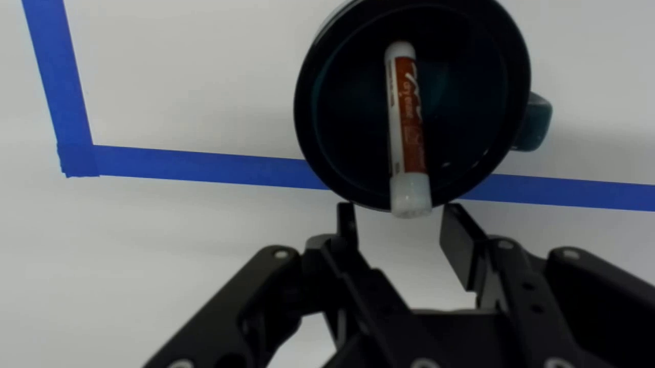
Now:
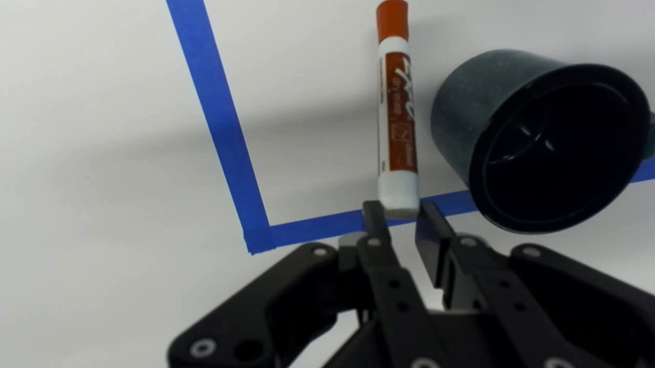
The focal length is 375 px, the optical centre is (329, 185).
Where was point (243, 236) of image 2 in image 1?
[57, 150]
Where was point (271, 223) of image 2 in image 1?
[95, 140]
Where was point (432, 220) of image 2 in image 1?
on the gripper
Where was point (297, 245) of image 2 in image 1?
[126, 179]
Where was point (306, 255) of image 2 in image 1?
on the gripper
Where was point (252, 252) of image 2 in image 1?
[67, 174]
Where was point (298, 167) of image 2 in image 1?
[136, 75]
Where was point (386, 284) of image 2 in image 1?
on the gripper
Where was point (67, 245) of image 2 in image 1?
out of view
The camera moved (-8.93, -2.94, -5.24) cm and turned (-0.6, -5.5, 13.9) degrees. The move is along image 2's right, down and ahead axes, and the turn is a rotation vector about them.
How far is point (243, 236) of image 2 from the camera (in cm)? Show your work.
Same point in image 1: (57, 150)
Lens distortion: small
Corrected for the turn = (57, 150) rotated by (0.6, 5.5, -13.9) degrees = (107, 207)
Parallax in x = 107 - 243 = -136 px
Pixels from centre = 107 - 329 = -222 px
Depth = (focal length * move right - pixels from centre * move ahead) / parallax = (375 * (-8.93) - (-222) * (-5.24)) / (-136) = (-3348.75 - 1163.28) / (-136) = -4512.03 / (-136) = 33.2 cm
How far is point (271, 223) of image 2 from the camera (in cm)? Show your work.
Same point in image 1: (95, 140)
Lens distortion: small
Corrected for the turn = (95, 140) rotated by (0.6, 5.5, -13.9) degrees = (138, 189)
Parallax in x = 138 - 271 = -133 px
Pixels from centre = 138 - 329 = -191 px
Depth = (focal length * move right - pixels from centre * move ahead) / parallax = (375 * (-8.93) - (-191) * (-5.24)) / (-133) = (-3348.75 - 1000.84) / (-133) = -4349.59 / (-133) = 32.7 cm
